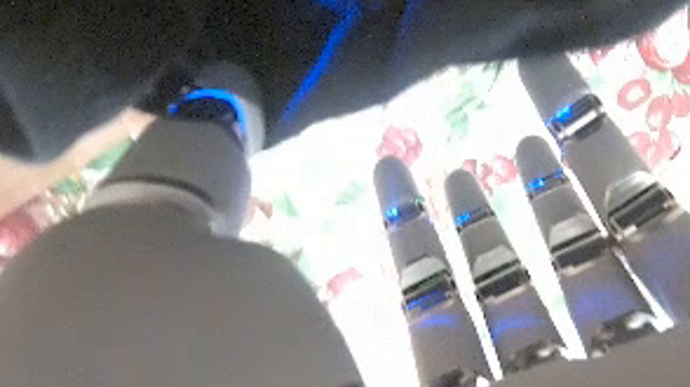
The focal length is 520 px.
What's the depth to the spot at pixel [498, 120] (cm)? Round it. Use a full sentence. In camera coordinates, the spot at pixel [498, 120] has a depth of 50 centimeters.
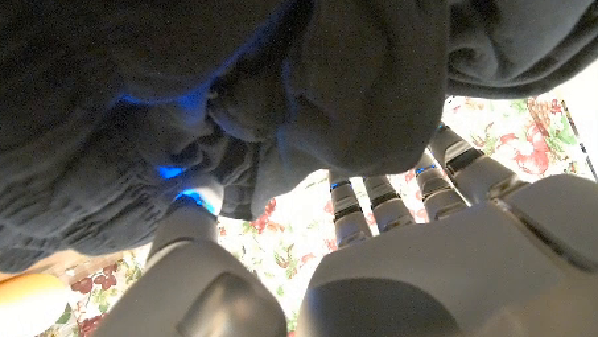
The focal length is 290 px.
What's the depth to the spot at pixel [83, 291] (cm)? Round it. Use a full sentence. In camera coordinates, the spot at pixel [83, 291] has a depth of 92 centimeters.
